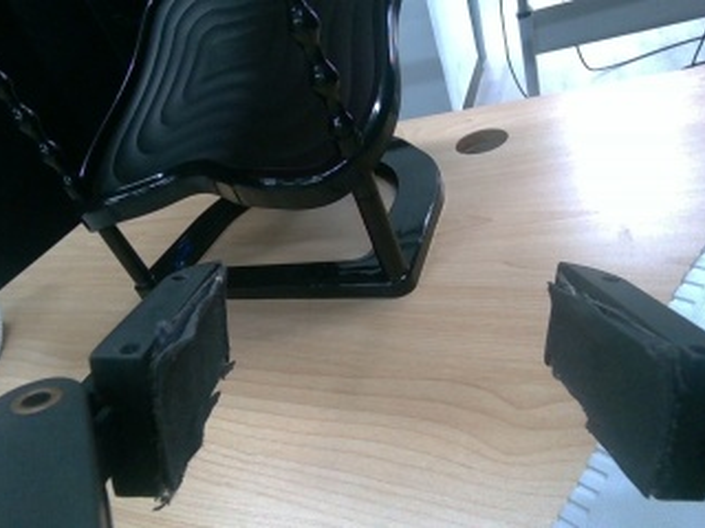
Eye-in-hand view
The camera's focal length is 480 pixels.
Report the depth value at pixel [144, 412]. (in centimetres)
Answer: approx. 6.8 cm
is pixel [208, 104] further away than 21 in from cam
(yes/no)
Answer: no
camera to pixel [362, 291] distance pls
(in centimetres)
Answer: approx. 33.4 cm
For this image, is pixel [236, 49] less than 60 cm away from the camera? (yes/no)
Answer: yes
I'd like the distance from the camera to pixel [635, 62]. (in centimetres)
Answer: approx. 183.3 cm
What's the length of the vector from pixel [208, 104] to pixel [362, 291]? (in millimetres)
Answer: approx. 188 mm
